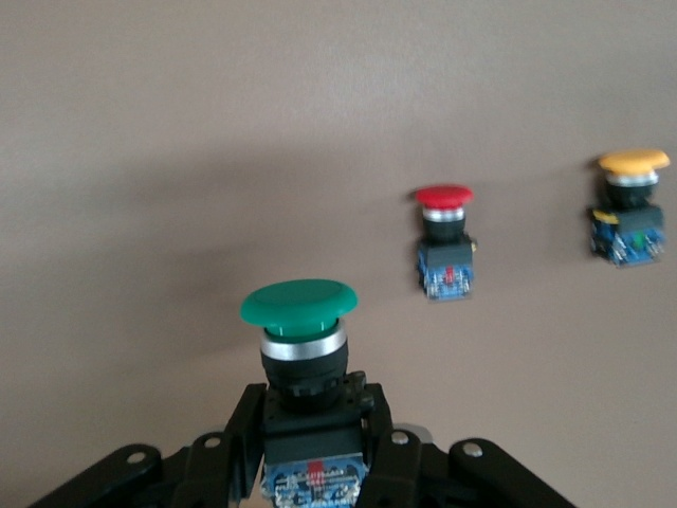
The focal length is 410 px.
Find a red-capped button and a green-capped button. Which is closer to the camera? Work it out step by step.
Red-capped button: at (438, 196), depth: about 27.0 cm
Green-capped button: at (294, 311), depth: about 12.7 cm
Comparison: 12.7 < 27.0
Closer: green-capped button
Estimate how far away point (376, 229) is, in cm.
29.5
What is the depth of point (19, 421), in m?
0.322
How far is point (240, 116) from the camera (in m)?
0.266
